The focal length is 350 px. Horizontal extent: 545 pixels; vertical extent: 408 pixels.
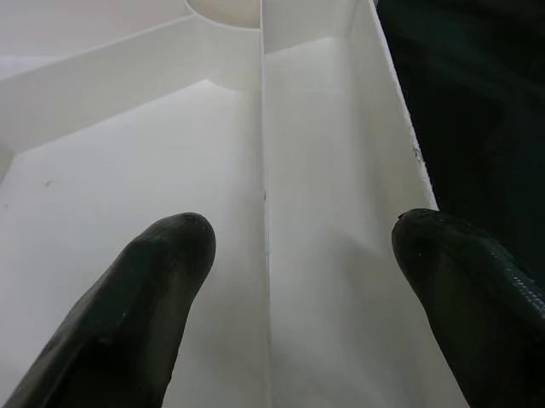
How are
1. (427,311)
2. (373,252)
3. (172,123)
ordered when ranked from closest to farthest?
1. (427,311)
2. (373,252)
3. (172,123)

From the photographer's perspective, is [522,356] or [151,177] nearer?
[522,356]

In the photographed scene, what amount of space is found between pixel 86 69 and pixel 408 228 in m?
0.15

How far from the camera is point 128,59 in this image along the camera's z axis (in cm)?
16.1

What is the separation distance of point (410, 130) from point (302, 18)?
0.09m

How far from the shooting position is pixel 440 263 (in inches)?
2.96

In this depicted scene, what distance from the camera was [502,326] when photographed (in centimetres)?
5.9

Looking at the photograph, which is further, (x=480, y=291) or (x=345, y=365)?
(x=345, y=365)

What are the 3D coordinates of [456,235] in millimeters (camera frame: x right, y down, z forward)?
(39, 7, 75)

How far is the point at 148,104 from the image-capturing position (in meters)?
0.18

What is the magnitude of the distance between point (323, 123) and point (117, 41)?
102mm

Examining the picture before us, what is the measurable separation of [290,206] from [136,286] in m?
0.09

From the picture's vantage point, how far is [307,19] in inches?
6.94

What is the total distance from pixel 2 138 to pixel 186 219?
131mm

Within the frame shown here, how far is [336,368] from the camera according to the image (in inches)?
4.26

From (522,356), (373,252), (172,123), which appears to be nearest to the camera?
(522,356)

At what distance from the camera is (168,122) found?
6.84 inches

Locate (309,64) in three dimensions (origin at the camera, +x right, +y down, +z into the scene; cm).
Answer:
(1.8, -7.6, 18.8)

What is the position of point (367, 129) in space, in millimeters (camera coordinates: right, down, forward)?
(42, -33, 158)

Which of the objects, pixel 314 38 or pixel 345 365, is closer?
pixel 345 365

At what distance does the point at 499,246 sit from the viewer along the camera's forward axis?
2.84 inches

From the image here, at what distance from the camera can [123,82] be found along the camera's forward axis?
6.59 inches
